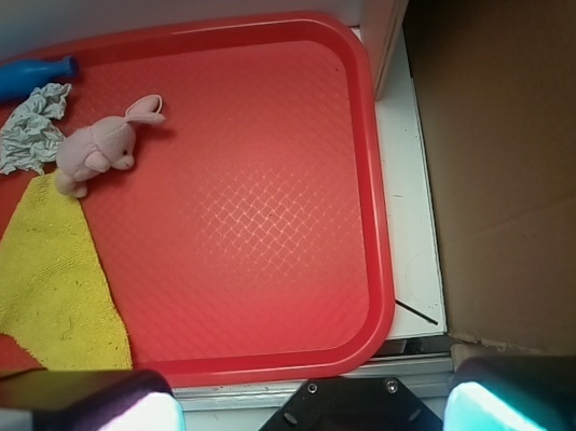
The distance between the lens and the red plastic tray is 29.7 cm.
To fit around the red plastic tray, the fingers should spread 25.1 cm.
